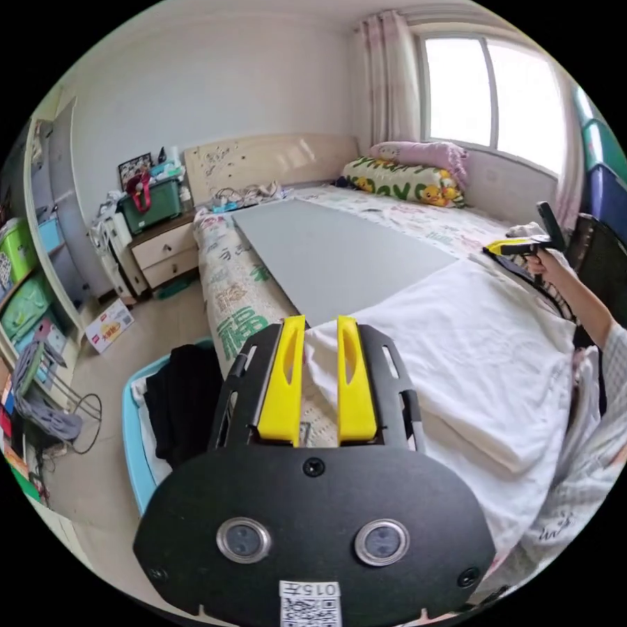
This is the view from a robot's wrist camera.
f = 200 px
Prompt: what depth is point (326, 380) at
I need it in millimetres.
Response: 323

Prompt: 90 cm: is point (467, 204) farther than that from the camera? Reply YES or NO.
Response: YES

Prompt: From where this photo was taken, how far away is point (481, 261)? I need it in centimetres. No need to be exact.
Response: 61

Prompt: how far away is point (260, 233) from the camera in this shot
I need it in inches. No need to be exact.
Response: 38

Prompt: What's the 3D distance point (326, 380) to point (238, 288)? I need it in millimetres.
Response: 452

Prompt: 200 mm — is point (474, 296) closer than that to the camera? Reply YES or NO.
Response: NO

